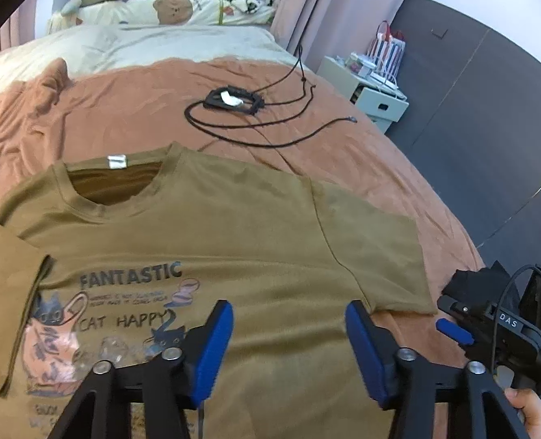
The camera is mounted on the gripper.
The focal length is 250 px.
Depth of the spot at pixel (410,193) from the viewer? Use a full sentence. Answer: Seen from the camera, the spot at pixel (410,193) lies at a depth of 42.7 cm.
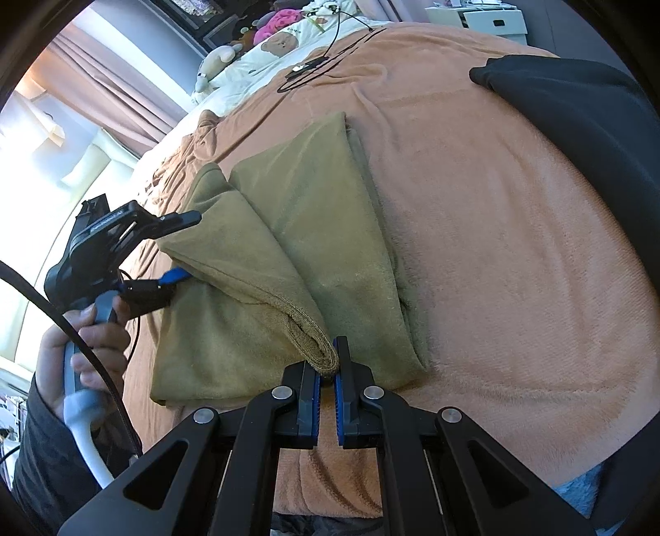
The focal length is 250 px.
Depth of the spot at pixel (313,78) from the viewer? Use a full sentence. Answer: Seen from the camera, the spot at pixel (313,78) lies at a depth of 42.5 cm.
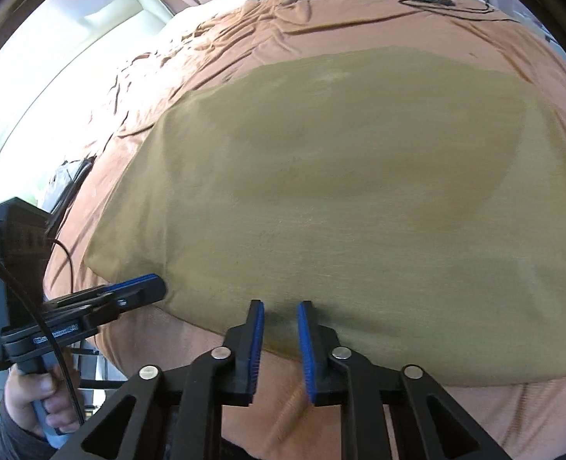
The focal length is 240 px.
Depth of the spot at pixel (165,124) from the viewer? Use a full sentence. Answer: Seen from the camera, the spot at pixel (165,124) lies at a depth of 25.7 cm.
